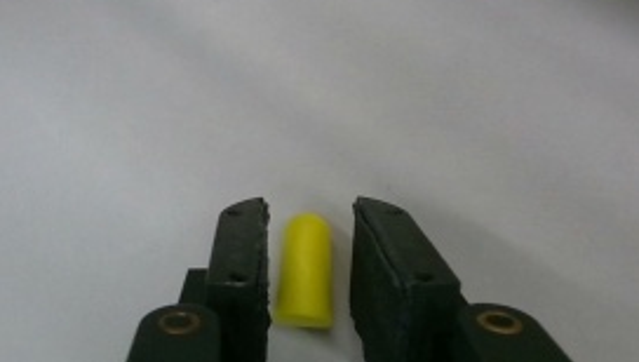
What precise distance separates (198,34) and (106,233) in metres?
0.062

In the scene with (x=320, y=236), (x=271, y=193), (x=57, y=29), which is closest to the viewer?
(x=320, y=236)

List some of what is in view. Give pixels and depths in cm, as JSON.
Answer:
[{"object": "white bench", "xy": [8, 104], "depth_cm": 13.6}, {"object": "yellow plug", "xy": [306, 273], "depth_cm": 10.3}]

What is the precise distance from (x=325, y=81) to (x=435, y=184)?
3.9 cm

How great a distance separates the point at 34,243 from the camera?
120 millimetres

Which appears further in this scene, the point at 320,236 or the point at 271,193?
the point at 271,193

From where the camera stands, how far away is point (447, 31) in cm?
14.2

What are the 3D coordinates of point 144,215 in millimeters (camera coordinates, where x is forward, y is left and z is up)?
(123, 43, -8)

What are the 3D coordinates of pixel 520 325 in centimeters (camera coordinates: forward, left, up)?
(7.0, -2.6, -1.9)

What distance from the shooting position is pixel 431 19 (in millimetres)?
143

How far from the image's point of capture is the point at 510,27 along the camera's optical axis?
14.2 cm

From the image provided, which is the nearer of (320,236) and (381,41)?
(320,236)

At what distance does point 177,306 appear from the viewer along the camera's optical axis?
6.9 centimetres

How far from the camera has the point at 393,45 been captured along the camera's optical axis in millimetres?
140

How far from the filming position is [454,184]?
4.91 inches

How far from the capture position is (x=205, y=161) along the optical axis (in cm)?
12.8
